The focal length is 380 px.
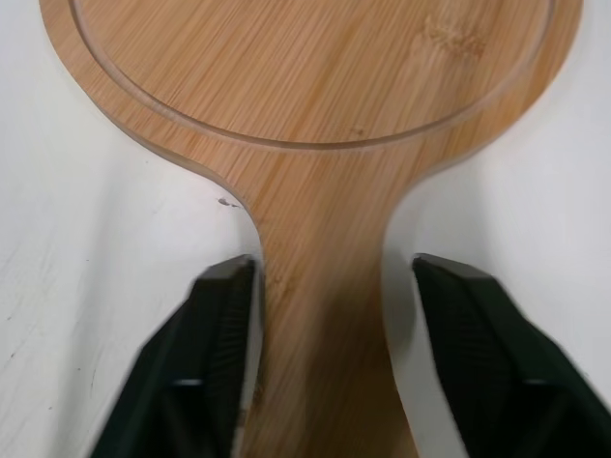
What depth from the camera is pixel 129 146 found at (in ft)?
0.405

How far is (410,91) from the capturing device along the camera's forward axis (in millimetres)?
123

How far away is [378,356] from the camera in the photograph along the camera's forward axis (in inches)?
3.73

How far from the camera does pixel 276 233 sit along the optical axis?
10.4 centimetres

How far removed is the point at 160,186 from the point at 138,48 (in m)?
0.050

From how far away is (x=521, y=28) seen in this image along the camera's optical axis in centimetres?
13.0

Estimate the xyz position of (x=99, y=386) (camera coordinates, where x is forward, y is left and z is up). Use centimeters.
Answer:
(10.0, 5.6, -4.3)

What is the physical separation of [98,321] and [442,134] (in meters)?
0.116

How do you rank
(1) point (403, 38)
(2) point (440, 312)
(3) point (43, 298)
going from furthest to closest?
(1) point (403, 38), (3) point (43, 298), (2) point (440, 312)

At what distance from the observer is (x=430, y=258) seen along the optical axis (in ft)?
0.325

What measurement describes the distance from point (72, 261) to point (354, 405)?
0.295ft

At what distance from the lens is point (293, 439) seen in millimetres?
88

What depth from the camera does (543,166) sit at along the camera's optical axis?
12.1 cm

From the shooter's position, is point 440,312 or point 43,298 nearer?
point 440,312

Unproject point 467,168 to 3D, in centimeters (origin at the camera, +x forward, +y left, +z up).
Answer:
(11.9, -5.1, 1.9)

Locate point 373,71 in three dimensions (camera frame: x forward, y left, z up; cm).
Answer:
(12.5, -2.3, 5.3)

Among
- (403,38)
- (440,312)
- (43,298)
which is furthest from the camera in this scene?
(403,38)

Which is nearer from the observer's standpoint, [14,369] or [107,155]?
[14,369]

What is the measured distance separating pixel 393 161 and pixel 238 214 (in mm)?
49

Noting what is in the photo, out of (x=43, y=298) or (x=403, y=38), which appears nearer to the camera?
(x=43, y=298)

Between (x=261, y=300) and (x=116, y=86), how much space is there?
86 mm

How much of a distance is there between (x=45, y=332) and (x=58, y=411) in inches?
0.84

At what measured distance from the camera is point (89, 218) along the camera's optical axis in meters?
0.116
